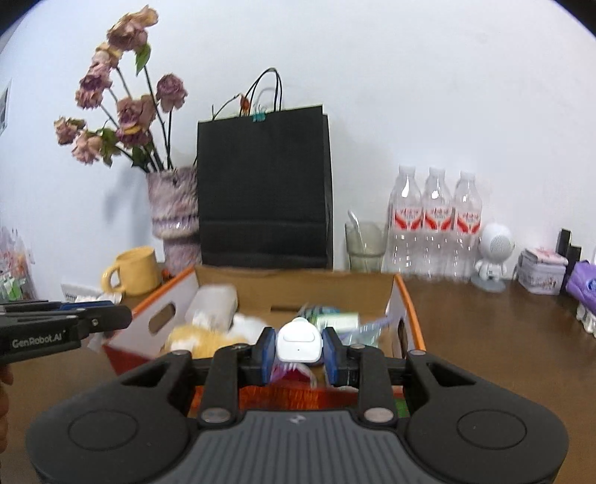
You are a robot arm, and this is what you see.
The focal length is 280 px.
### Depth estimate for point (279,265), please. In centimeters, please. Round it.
Around 52 cm

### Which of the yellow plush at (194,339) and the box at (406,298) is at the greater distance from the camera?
The box

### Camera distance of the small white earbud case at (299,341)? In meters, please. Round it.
Around 0.13 m

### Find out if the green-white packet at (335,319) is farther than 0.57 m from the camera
Nope

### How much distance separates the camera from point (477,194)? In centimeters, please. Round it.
Around 45 cm

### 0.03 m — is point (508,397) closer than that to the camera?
Nope

